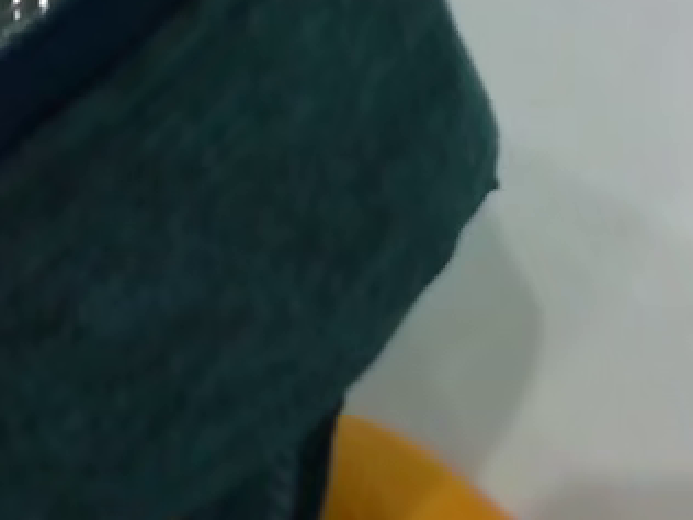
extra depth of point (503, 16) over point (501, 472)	5.6 centimeters.
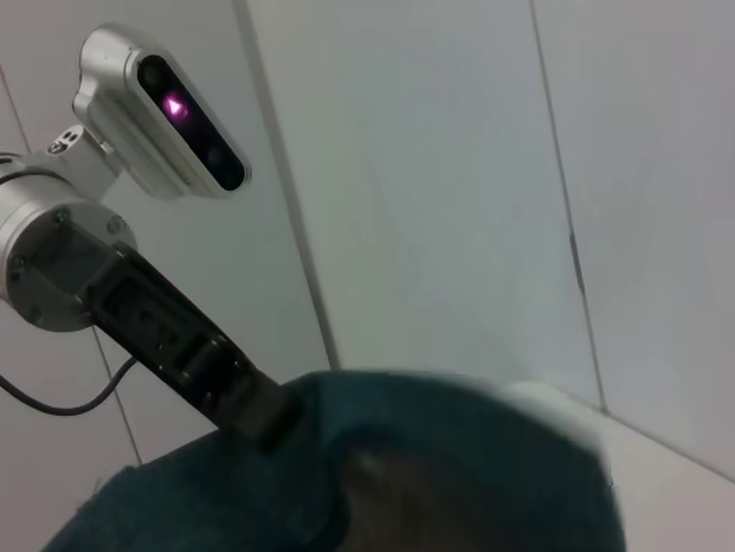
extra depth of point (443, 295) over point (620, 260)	24.9 centimeters.
